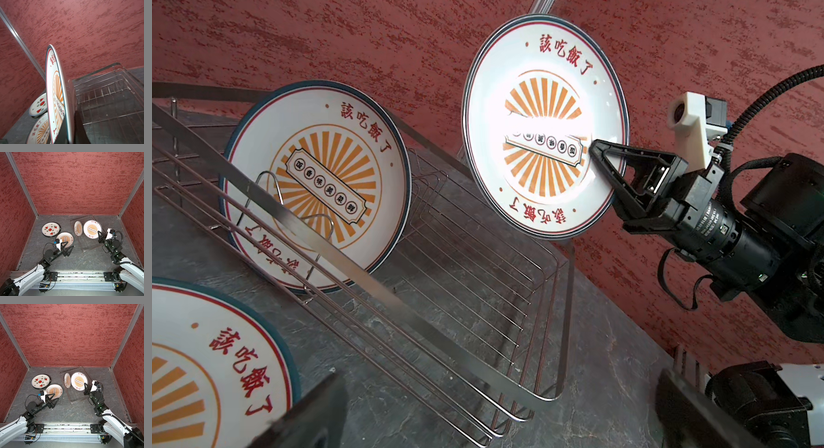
Is the orange sunburst plate @ (541, 127) beyond where the jaws end up after a 0.4 m advance along their pointing direction? Reply YES or NO. NO.
What is the up/down distance the TCP must travel in the tool frame to align with the orange sunburst plate @ (541, 127)? Go 0.025 m up.
Is the orange sunburst plate @ (541, 127) right of the gripper or left of it? Right!
